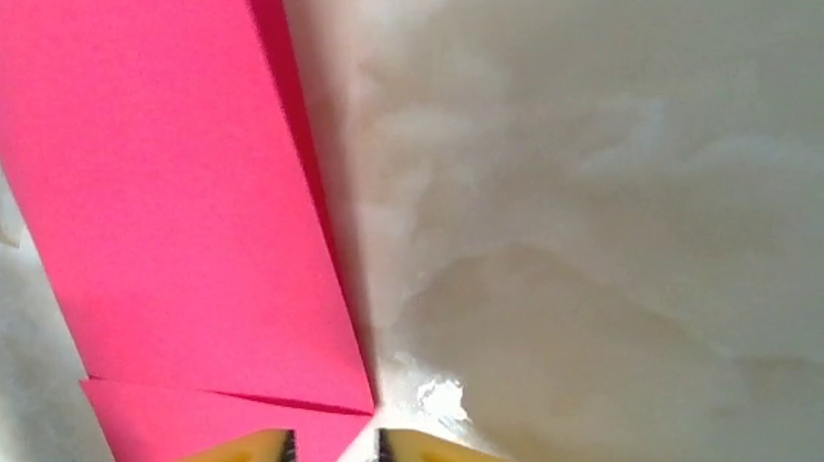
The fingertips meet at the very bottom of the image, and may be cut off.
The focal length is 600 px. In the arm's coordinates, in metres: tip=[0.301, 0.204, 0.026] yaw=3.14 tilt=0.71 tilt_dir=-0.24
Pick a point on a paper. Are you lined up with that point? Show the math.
Paper: at (114, 61)
Where the gripper would land if it went straight down: (398, 408)
Error right in the image ≈ -0.060 m
Error up in the image ≈ 0.059 m
Image right, in the arm's axes = (cos(yaw), sin(yaw)) = (cos(3.14), sin(3.14)) = (-1.000, 0.002)
Image up, in the arm's axes = (-sin(yaw), cos(yaw)) = (-0.002, -1.000)
Move = error right × image right + error up × image up = -0.060 × (-1.000, 0.002) + 0.059 × (-0.002, -1.000) = (0.060, -0.059) m
Goal = tip + move = (0.301, 0.204) + (0.060, -0.059) = (0.361, 0.145) m
Length of the move = √(0.060² + (-0.059)²) = 0.084 m
Lined up (within 0.02 m)? 0.084 ≥ 0.02, so no
